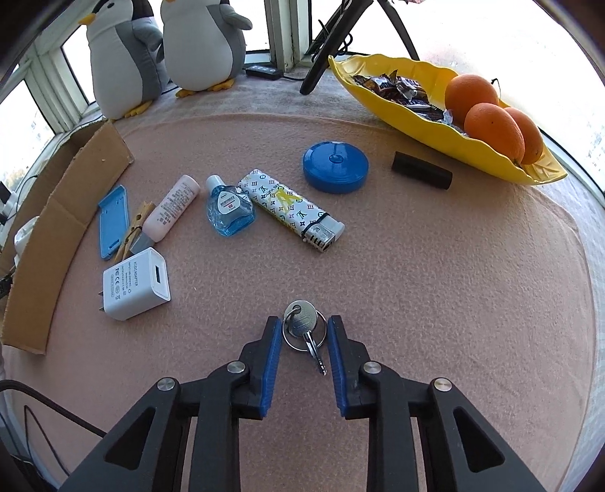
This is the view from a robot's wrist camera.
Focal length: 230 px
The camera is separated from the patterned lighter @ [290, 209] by 5.8 inches.
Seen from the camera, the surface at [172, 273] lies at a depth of 5.6 inches.
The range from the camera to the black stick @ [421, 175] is 6.4 inches.
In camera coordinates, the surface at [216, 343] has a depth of 4.9 inches.
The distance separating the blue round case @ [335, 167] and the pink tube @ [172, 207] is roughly 4.8 inches.
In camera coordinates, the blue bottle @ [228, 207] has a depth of 5.6 inches.
